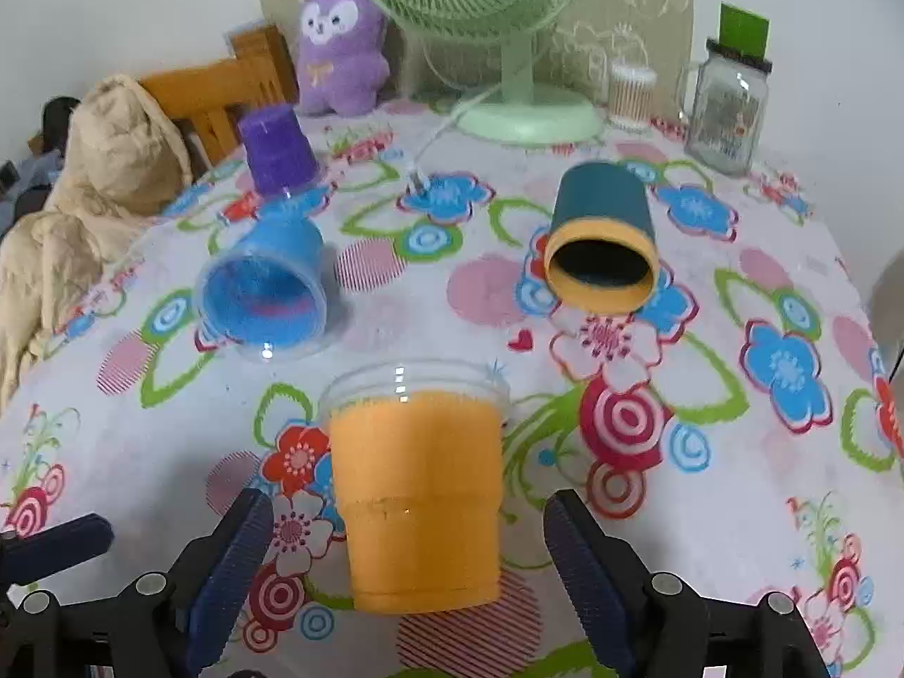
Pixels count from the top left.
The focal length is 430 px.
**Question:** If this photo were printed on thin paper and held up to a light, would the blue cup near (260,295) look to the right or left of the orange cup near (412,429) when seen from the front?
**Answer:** Left

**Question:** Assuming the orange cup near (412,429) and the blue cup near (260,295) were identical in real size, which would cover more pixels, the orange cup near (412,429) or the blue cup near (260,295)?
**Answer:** The orange cup

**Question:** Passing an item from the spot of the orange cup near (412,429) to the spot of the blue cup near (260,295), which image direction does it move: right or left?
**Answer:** Left

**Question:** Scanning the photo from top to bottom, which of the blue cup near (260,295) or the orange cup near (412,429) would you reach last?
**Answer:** The orange cup

